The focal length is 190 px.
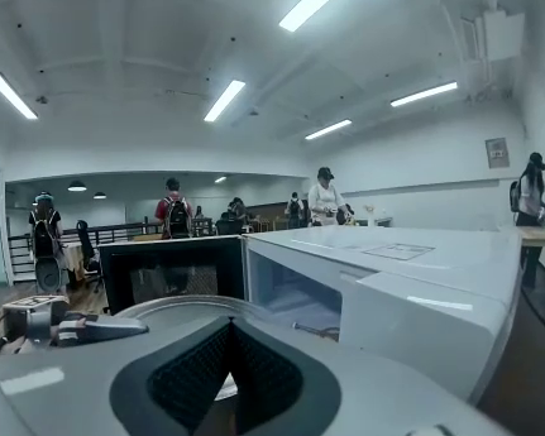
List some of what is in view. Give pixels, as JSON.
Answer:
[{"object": "plate", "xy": [170, 311]}]

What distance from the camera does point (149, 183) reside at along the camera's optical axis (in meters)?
3.91

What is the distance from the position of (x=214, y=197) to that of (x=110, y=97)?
3.33 metres

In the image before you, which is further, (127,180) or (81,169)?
(127,180)

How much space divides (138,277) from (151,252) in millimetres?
74

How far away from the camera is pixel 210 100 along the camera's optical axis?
3.52 metres

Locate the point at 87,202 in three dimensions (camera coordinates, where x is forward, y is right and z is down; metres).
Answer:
(3.130, -4.154, -0.404)

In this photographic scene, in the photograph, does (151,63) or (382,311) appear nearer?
(382,311)

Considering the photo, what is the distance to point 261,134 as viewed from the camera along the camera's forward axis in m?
4.98

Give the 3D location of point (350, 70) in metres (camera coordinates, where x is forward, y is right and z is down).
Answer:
(3.038, 1.545, -2.711)

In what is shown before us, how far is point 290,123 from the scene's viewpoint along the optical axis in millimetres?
4889

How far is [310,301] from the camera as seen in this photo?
1.584ft

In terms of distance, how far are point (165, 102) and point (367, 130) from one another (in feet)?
16.61

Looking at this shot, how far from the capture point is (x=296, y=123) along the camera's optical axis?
4.90m

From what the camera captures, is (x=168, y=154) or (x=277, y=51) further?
(x=168, y=154)

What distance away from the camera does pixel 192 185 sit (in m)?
4.54

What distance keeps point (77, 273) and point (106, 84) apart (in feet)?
11.57

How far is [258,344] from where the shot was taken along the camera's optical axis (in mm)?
79
